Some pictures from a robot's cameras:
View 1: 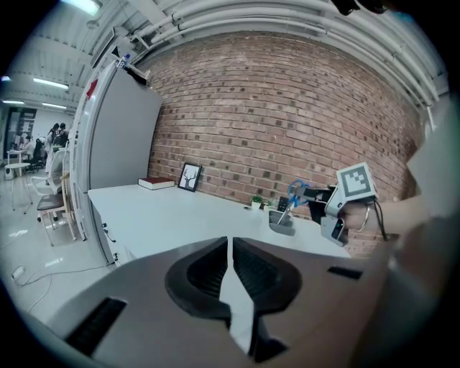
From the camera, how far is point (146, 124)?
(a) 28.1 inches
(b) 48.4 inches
(a)
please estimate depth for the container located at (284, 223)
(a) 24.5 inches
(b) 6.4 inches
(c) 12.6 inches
(c)
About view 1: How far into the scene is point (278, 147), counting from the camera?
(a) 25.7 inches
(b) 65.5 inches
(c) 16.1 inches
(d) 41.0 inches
(a)
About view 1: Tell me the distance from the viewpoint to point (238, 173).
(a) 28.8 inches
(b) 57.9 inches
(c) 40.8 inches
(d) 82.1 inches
(a)
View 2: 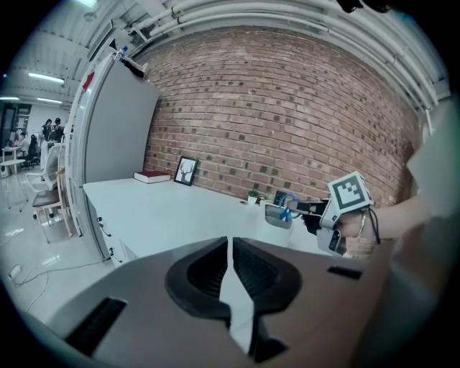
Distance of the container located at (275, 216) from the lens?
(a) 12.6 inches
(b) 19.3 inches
(a)
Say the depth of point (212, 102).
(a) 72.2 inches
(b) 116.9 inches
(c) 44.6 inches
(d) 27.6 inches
(d)
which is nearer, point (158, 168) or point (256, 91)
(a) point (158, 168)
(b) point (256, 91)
(b)
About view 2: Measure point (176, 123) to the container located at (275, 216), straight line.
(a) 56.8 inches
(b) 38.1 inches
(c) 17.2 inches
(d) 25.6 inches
(b)
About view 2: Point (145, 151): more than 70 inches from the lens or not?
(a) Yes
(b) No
(b)
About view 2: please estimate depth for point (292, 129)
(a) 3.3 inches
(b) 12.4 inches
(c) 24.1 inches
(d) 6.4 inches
(c)
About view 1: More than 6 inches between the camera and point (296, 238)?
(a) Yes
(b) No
(a)
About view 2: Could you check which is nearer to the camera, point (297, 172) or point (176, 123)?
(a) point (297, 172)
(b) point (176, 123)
(a)
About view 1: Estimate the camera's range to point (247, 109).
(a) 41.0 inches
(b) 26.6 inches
(b)
